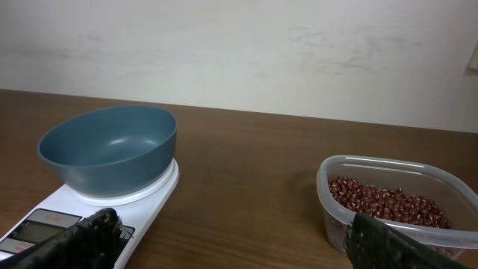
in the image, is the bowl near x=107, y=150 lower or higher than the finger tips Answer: In the image, the bowl near x=107, y=150 appears higher than the finger tips.
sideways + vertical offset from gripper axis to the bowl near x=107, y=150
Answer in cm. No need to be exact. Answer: You'd move 21 cm left and 11 cm down.
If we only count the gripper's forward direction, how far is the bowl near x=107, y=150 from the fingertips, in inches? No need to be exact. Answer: Looks like 10 in.
